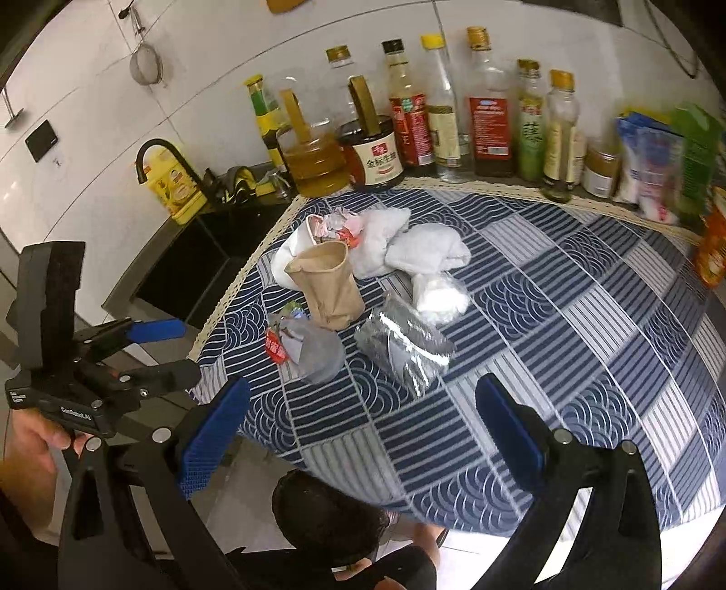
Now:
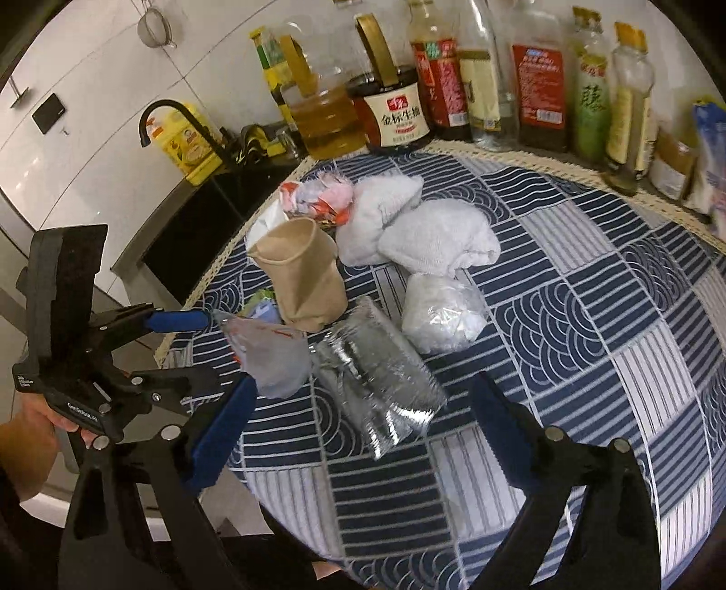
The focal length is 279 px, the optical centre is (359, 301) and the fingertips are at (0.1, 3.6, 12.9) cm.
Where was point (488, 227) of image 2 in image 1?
[460, 240]
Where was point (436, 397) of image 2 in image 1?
[451, 347]
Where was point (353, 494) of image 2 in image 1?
[400, 440]
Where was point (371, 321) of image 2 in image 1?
[399, 305]
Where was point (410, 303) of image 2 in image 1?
[418, 293]
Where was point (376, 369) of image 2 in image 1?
[410, 335]
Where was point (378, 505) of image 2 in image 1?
[422, 443]
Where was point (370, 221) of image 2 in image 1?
[377, 242]
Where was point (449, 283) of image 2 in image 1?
[442, 277]
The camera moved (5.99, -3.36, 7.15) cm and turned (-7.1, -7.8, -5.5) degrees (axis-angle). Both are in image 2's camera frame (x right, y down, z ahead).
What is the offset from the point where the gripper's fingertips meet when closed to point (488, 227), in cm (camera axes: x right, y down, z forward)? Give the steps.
Same point in image 1: (460, 240)
Lens distortion: too large to triangulate
Depth by eye ≈ 19.3 cm
Right of the camera ≈ 9.9 cm
Down from the camera ≈ -5.7 cm
From the fingertips = (right, down, depth) - fingertips = (9.9, -5.7, 19.3) - (0.1, 3.6, 12.9) = (9.8, -9.3, 6.4) cm
Between the fingers? no
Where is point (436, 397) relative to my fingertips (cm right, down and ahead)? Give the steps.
Same point in image 1: (451, 347)
Lens distortion: small
With the camera's turn undone = (451, 347) rotated by (7.1, 7.8, 5.5) degrees = (490, 324)
Shift in y = 324 - 397 = -73 px
Pixels from centre = 324 - 301 = 23 px
Depth = (focal length × move down - pixels from centre × move ahead) / shift = (279 × (-3.36) - 23 × 7.15) / (-73) = (-937.44 - 164.45) / (-73) = -1101.89 / (-73) = 15.1 cm
Right of the camera ≈ 4.5 cm
Down from the camera ≈ 5.6 cm
From the fingertips = (right, down, depth) - fingertips = (4.5, 5.6, 15.1) - (0.1, 3.6, 12.9) = (4.4, 2.0, 2.2) cm
Between the fingers? no
